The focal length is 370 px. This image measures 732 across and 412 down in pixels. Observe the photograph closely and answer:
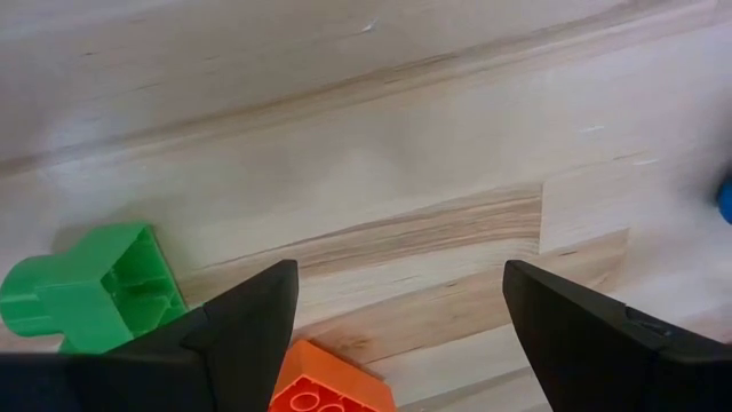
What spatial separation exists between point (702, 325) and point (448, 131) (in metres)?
0.236

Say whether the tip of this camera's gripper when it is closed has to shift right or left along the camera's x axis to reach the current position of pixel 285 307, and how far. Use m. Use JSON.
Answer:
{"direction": "left", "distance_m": 0.031}

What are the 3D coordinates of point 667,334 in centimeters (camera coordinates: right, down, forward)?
(5.1, 2.1, 6.2)

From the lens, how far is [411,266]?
165 mm

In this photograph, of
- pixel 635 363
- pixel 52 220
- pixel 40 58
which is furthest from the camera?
pixel 52 220

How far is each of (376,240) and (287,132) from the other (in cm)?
5.8

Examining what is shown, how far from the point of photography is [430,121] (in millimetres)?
133

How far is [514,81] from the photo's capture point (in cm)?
13.1

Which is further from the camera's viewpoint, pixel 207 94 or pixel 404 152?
pixel 404 152

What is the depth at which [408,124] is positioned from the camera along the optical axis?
132mm

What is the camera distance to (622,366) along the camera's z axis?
0.207 ft

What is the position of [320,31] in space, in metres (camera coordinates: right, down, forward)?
(-0.015, -0.054, 0.112)

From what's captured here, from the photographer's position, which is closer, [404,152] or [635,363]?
[635,363]

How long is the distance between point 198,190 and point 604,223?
178mm

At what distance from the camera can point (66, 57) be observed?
10.3 cm

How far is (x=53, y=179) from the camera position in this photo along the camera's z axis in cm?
11.8

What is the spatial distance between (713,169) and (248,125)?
206 mm

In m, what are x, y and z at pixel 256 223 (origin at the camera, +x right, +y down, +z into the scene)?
(-0.042, 0.005, 0.140)

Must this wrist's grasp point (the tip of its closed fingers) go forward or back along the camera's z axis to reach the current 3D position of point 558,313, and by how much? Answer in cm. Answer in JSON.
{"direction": "back", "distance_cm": 3.0}

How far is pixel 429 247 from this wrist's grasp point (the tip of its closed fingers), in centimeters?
5.4

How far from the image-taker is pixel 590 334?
0.230 ft

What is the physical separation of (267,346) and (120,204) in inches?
3.26

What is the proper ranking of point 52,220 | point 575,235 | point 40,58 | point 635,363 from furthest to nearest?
point 575,235
point 52,220
point 40,58
point 635,363

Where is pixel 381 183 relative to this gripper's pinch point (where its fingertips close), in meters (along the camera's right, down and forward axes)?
(-0.006, -0.029, 0.032)

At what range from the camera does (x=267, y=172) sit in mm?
131

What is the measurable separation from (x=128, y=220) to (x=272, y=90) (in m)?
0.069

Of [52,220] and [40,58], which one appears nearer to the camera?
[40,58]
